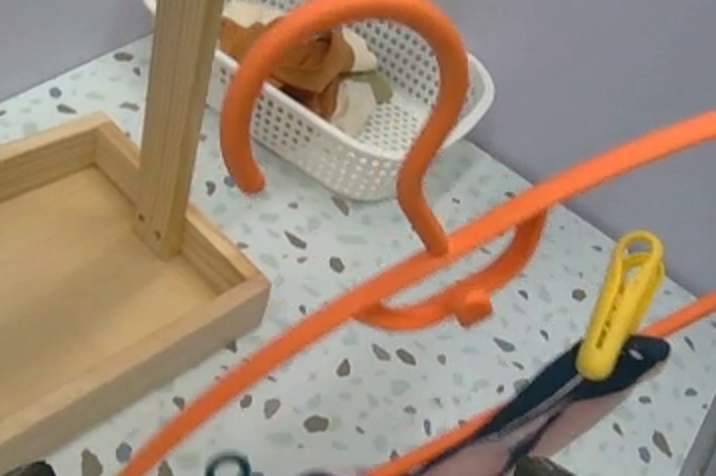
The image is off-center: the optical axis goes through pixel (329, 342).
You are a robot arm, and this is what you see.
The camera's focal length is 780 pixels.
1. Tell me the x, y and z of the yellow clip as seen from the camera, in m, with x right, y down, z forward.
0.106, -0.013, 0.285
